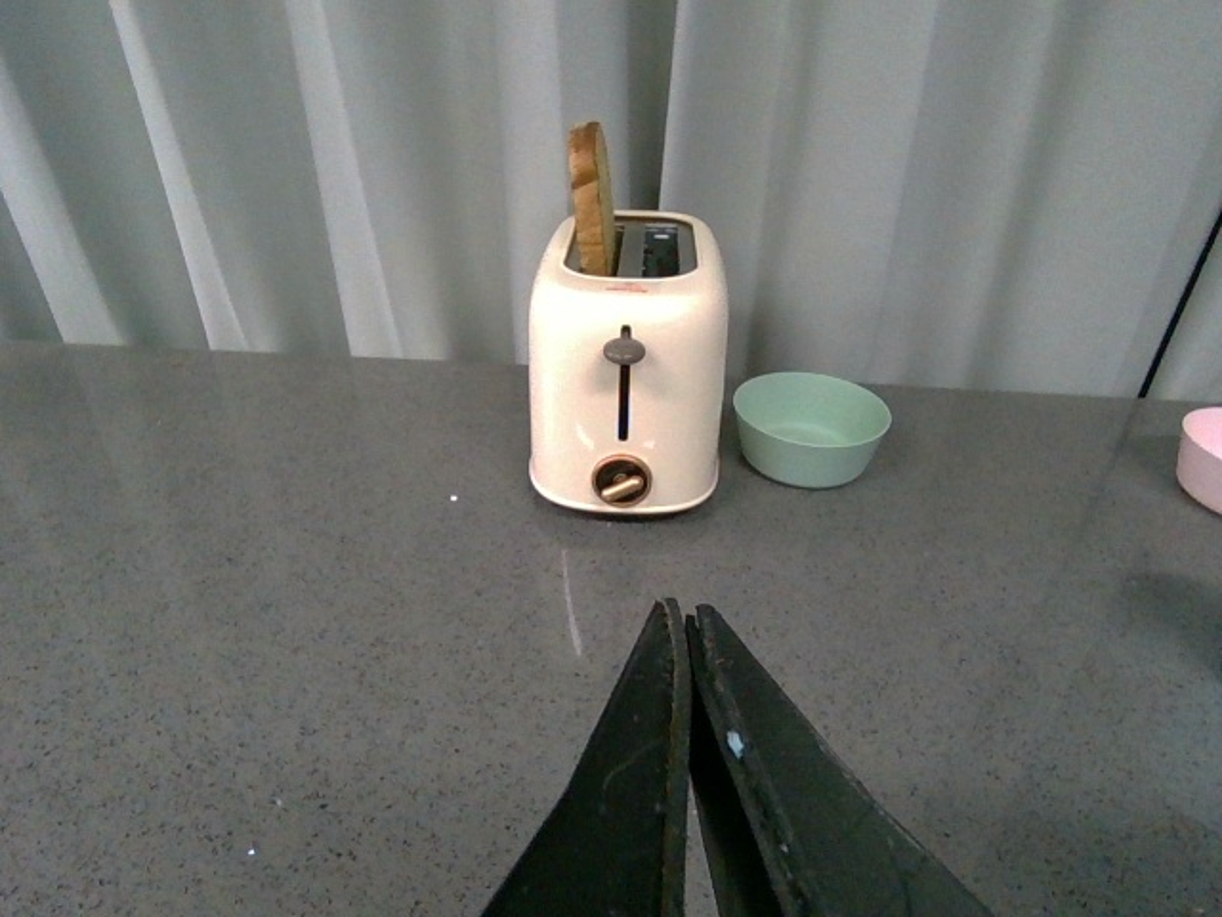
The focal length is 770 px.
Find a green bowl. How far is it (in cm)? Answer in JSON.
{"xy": [812, 428], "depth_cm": 64.9}
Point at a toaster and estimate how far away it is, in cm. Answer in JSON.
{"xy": [625, 358], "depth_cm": 43.1}
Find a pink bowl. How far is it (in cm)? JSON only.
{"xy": [1198, 469], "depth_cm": 56.7}
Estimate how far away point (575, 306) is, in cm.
45.6
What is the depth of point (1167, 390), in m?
0.731
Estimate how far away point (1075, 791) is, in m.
0.357
